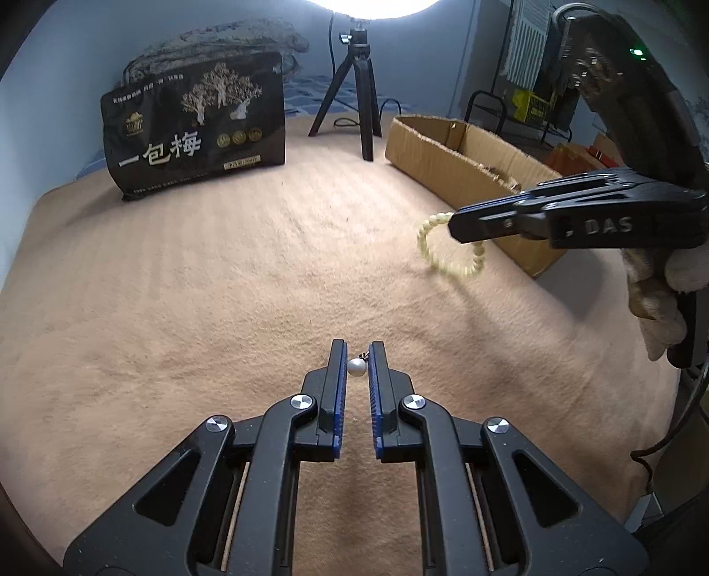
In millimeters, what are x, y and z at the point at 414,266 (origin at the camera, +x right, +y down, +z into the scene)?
(47, -11, 213)

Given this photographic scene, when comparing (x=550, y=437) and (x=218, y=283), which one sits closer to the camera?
(x=550, y=437)

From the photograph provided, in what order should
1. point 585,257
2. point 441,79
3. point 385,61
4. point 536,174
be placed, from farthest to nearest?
point 441,79 > point 385,61 > point 536,174 > point 585,257

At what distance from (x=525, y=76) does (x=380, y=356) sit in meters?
2.371

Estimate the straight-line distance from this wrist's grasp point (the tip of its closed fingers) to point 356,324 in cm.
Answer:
4.1

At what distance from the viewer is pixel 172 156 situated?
24.6cm

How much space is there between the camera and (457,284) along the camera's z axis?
0.205m

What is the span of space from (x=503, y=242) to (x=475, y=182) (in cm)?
6.4

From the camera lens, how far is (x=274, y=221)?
0.770ft

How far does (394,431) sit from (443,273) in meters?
0.159

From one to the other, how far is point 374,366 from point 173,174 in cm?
32.0

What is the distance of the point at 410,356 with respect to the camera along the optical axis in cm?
16.0

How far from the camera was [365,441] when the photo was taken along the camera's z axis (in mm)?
124

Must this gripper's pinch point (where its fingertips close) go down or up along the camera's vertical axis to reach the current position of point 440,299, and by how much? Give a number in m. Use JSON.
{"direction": "up", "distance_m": 0.020}

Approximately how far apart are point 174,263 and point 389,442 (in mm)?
208

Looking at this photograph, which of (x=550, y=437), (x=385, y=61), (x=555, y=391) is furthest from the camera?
(x=385, y=61)

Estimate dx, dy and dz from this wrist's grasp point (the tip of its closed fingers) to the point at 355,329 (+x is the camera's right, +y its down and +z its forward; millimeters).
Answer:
(0, -3, 39)

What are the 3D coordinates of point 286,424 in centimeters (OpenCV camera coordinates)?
(-2.0, 4.1, 6.8)

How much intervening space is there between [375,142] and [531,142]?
2718 millimetres

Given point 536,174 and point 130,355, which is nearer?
point 130,355

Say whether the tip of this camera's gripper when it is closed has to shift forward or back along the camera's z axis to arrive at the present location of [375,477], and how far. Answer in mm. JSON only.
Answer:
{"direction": "back", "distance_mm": 19}

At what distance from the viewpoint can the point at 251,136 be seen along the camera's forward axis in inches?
10.83

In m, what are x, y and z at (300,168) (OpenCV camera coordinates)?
(-0.068, -0.138, 0.314)

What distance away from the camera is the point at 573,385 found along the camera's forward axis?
149 mm

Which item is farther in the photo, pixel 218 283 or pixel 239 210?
pixel 239 210

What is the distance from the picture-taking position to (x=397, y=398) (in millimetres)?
84

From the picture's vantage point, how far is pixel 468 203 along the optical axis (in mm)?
255
